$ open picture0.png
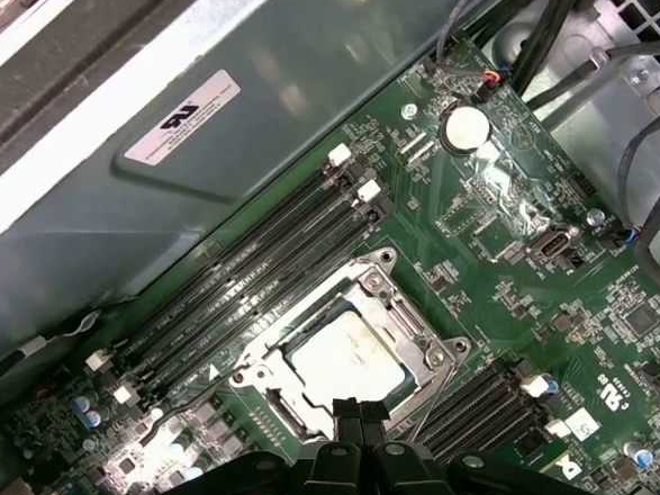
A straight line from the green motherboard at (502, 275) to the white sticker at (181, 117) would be 6.5 inches long.
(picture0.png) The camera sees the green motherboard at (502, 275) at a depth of 8.3 inches.
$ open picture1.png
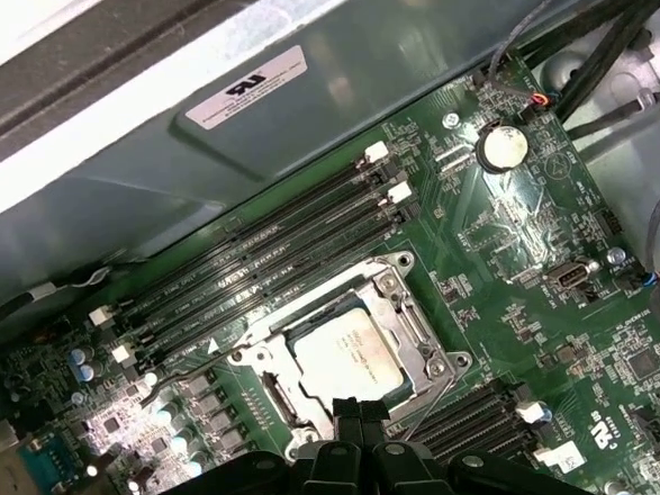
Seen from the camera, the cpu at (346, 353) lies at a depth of 8.2 inches.
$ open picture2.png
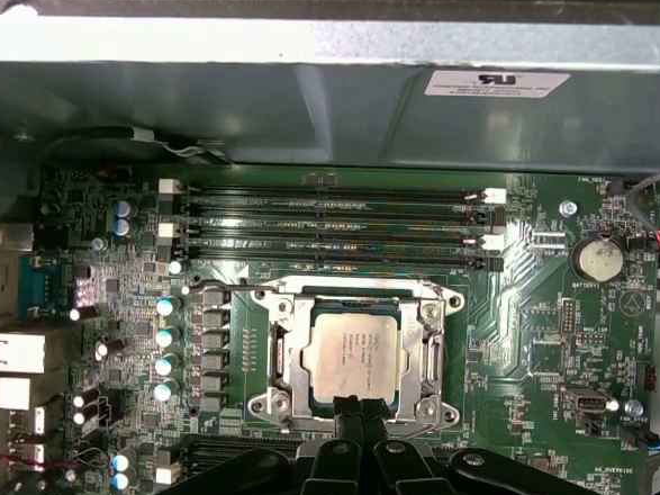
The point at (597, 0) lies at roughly 2.5 inches from the camera.
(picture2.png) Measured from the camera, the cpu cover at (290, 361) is 8.3 inches away.
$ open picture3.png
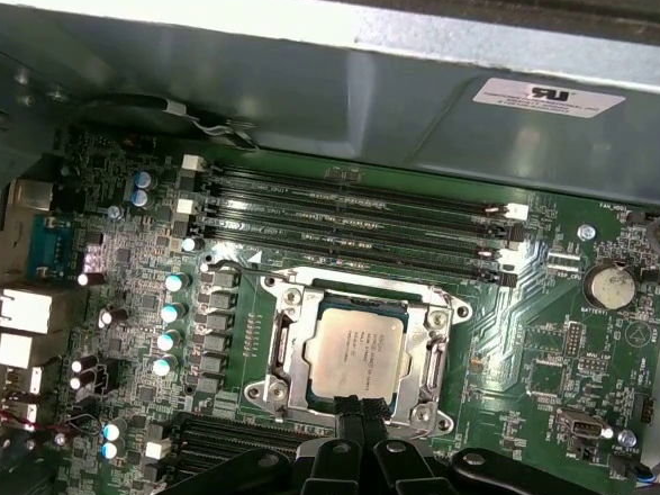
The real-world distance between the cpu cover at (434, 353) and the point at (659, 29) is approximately 6.5 inches.
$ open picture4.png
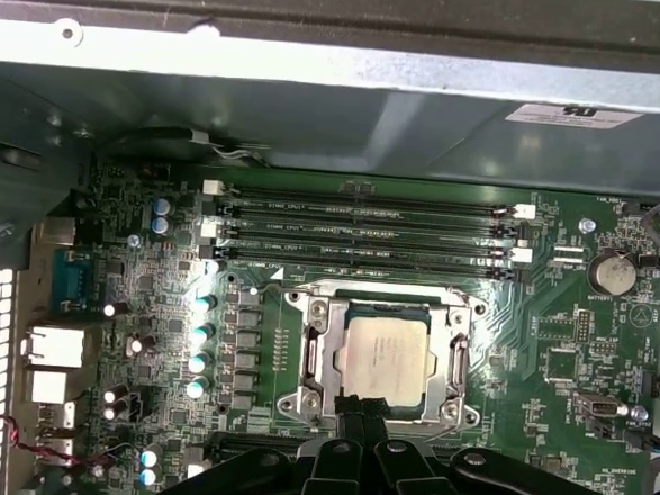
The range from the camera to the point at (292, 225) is 8.7 inches.
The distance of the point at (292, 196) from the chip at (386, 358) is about 3.6 inches.
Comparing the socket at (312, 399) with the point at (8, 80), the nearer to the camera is the point at (8, 80).
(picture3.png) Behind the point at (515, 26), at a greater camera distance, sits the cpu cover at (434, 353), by 5.6 inches.
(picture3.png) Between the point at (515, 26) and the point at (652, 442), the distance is 9.7 inches.
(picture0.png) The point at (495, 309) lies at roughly 8.3 inches from the camera.
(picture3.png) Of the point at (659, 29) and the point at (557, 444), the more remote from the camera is the point at (557, 444).
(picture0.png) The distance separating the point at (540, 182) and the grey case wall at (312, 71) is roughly 5.1 inches.
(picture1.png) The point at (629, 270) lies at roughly 8.1 inches from the camera.
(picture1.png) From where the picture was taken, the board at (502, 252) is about 8.3 inches away.
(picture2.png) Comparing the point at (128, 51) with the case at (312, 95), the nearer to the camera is the point at (128, 51).
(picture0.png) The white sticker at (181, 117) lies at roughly 4.1 inches from the camera.
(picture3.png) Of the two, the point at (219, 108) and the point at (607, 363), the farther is the point at (607, 363).
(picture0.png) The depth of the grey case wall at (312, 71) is 5.4 inches.
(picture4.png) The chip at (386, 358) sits 8.5 inches from the camera.
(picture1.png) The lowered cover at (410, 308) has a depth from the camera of 8.1 inches.
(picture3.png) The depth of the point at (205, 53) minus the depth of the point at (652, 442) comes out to -4.2 inches.
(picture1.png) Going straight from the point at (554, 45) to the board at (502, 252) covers 4.3 inches.
